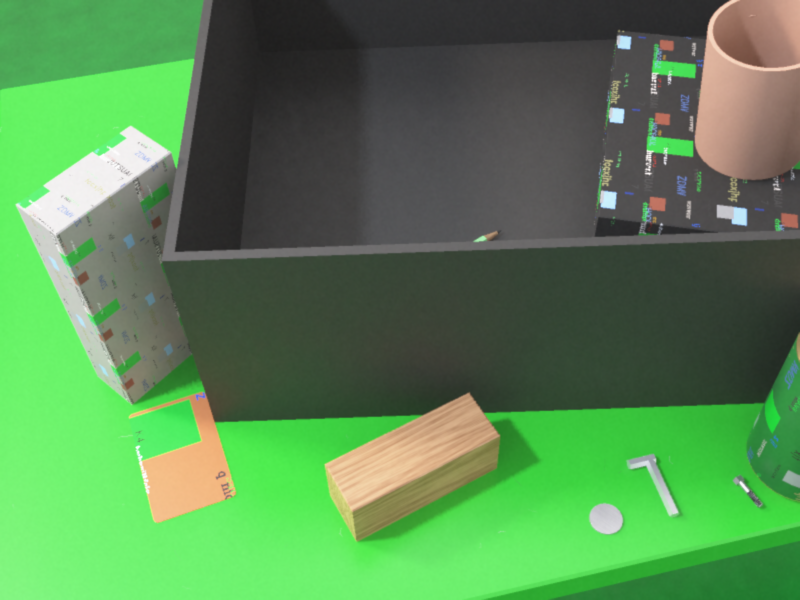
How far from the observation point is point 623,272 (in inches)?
22.00

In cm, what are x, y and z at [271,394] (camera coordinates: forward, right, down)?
(64.9, -8.4, 6.2)

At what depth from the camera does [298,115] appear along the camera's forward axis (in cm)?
86.0

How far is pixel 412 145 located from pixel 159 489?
0.357 metres

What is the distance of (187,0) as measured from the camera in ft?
6.724

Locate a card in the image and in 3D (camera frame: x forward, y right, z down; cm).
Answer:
(181,457), at (65.8, -14.5, 10.5)

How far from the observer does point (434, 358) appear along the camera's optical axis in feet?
2.038

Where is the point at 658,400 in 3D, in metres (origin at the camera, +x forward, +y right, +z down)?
(0.667, 0.174, 0.068)

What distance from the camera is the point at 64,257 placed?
56.3 centimetres

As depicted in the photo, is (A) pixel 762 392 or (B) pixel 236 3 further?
(B) pixel 236 3

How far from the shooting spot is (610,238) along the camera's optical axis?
0.543 m

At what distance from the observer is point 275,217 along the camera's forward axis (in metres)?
0.787

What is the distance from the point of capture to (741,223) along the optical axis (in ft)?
2.321

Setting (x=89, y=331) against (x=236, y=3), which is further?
(x=236, y=3)

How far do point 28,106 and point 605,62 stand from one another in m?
0.517

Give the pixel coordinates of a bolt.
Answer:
(747, 490)

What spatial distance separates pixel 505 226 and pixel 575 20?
24.2 centimetres

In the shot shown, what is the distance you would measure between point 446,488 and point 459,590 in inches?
2.53

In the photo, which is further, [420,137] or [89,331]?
[420,137]
